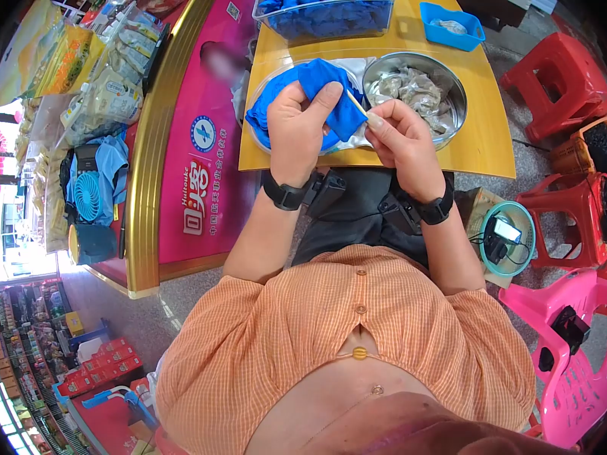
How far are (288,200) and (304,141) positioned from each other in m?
0.076

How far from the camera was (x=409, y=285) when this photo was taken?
26.3cm

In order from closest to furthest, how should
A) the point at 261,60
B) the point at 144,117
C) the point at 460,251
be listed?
the point at 460,251 < the point at 144,117 < the point at 261,60

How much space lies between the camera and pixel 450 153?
0.364 m

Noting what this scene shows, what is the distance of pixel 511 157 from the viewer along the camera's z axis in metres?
0.314

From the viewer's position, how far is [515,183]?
2.176 feet

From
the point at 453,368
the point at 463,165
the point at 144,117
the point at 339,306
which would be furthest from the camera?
the point at 463,165

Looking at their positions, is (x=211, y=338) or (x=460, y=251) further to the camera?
(x=460, y=251)

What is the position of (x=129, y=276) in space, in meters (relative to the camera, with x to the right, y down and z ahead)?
(-0.298, 0.083, 0.310)

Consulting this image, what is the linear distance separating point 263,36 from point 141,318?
170.9 cm

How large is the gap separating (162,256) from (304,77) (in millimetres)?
396

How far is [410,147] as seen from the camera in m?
0.219

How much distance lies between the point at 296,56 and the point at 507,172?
0.542 metres

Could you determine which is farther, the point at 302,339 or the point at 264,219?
the point at 264,219

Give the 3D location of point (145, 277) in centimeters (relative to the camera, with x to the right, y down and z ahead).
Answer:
(-28.0, 8.7, 33.6)

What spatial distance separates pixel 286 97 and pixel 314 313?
237mm

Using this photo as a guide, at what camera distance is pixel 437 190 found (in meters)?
0.237

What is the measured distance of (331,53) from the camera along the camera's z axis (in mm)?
429

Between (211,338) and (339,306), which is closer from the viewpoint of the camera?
(211,338)

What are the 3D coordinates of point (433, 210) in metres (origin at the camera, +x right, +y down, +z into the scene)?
(0.159, -0.021, 0.253)

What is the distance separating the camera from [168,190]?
0.403 meters

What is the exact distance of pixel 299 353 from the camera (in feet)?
0.656

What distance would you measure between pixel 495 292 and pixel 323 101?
1014 millimetres
